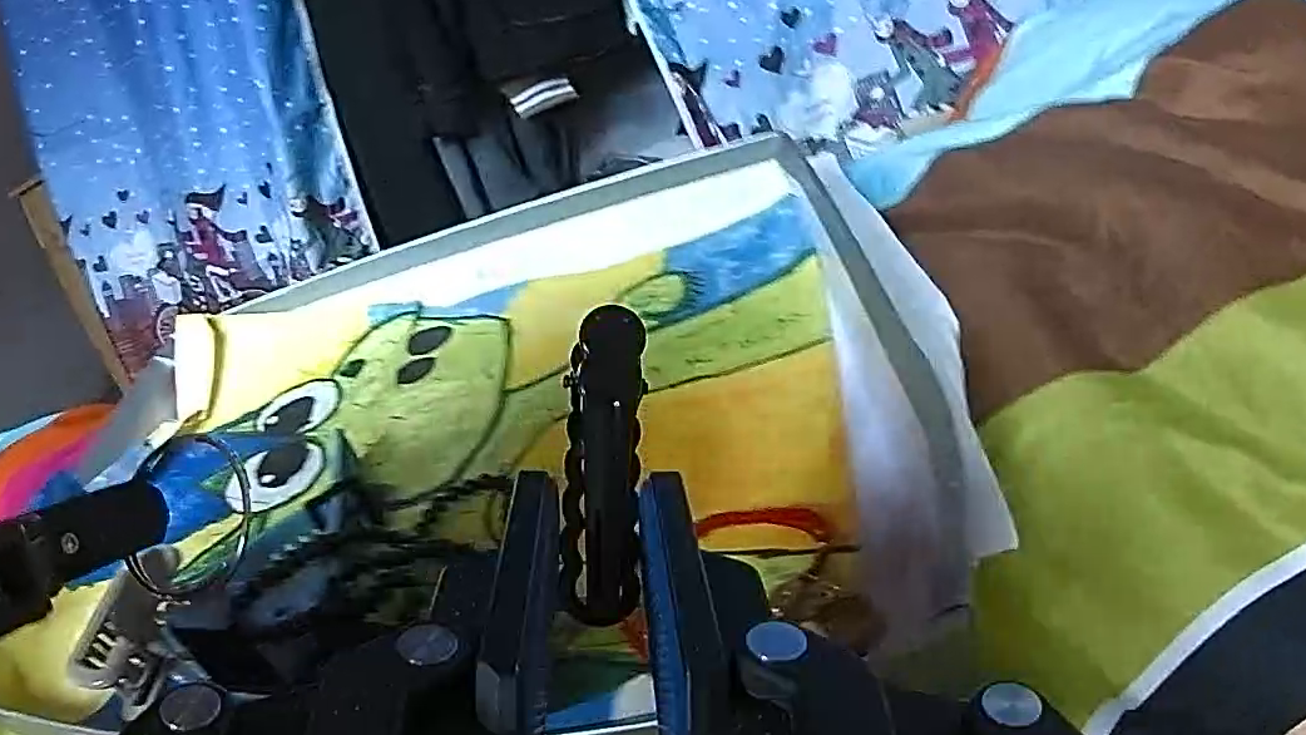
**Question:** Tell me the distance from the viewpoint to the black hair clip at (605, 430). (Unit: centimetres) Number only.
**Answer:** 11.9

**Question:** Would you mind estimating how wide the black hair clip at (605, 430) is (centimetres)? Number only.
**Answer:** 1.2

